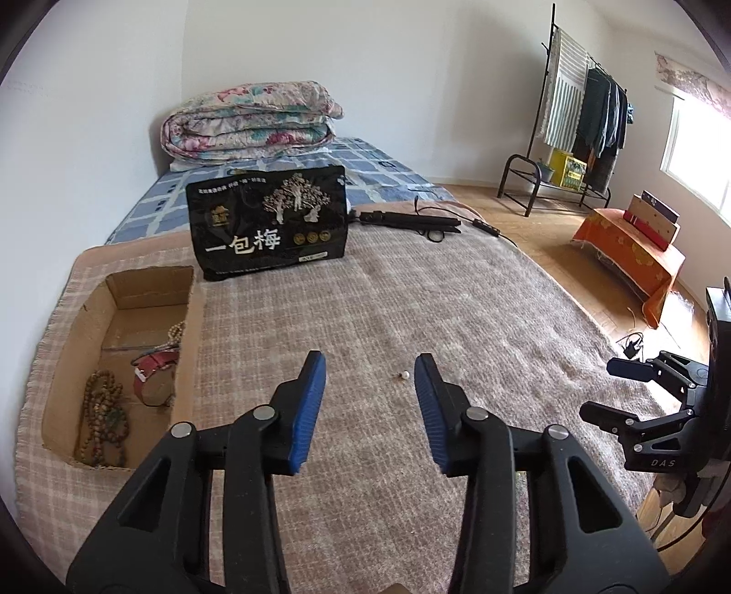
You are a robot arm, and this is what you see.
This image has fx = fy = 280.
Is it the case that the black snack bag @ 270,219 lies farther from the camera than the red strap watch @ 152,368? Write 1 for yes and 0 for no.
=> 1
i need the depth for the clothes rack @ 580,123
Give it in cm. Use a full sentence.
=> In camera coordinates, the clothes rack @ 580,123 has a depth of 144.0 cm.
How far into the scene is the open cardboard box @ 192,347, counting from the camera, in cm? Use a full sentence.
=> The open cardboard box @ 192,347 appears at a camera distance of 25.6 cm.
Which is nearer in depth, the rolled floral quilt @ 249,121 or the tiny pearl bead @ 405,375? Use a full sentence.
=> Of the tiny pearl bead @ 405,375 and the rolled floral quilt @ 249,121, the one nearer the lens is the tiny pearl bead.
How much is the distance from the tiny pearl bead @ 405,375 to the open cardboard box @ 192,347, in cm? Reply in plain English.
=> Straight-line distance, the tiny pearl bead @ 405,375 to the open cardboard box @ 192,347: 23.4 cm.
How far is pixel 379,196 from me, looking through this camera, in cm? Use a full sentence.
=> Pixel 379,196 lies at roughly 73.3 cm from the camera.
